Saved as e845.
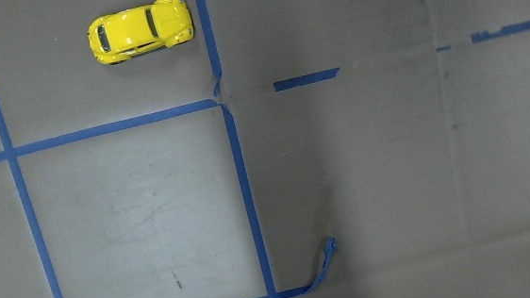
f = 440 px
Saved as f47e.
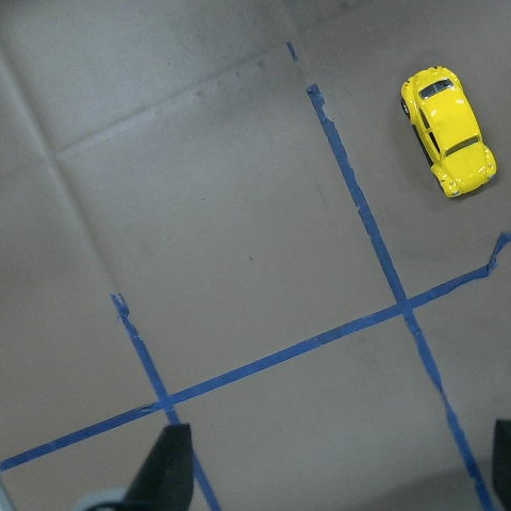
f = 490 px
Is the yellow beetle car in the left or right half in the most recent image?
right
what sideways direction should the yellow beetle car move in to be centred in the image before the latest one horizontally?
right
